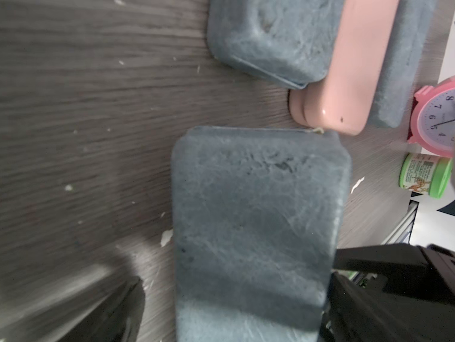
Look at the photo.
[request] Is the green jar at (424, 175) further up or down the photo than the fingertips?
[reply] Up
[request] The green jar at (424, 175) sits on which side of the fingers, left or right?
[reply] Right
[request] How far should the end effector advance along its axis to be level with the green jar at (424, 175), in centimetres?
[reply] Approx. 22.6 centimetres
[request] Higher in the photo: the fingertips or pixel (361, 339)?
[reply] The fingertips
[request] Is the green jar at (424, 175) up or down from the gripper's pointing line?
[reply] Down
